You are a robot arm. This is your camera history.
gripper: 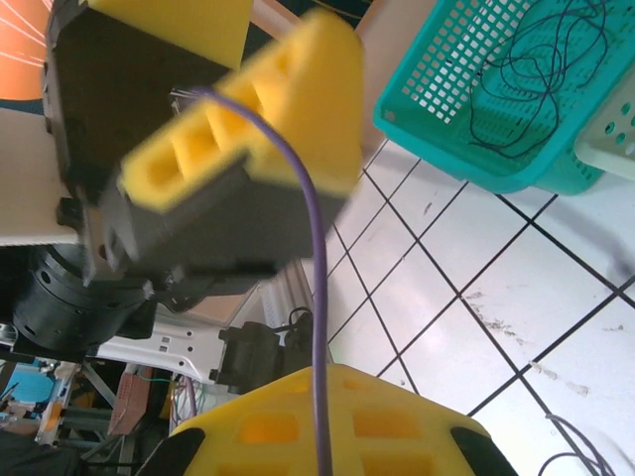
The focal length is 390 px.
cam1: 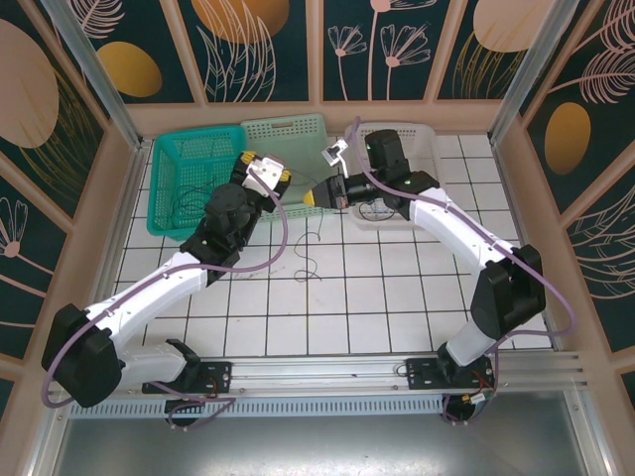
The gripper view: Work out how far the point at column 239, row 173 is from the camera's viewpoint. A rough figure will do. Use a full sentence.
Relative to the camera, the point at column 239, row 173 sits at a depth of 84 mm.

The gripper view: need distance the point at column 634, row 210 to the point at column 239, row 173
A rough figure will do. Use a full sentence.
The Euclidean distance from the point at column 634, row 210 to the point at column 239, row 173 measures 343 mm.

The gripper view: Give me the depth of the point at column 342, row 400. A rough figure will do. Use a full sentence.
Relative to the camera, the point at column 342, row 400 sits at a depth of 72 mm.

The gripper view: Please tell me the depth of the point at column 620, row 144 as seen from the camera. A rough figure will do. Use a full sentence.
Relative to the camera, the point at column 620, row 144 sits at a depth of 278 mm.

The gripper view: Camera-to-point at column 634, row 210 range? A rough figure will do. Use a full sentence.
The point at column 634, row 210 lies at roughly 302 mm from the camera.

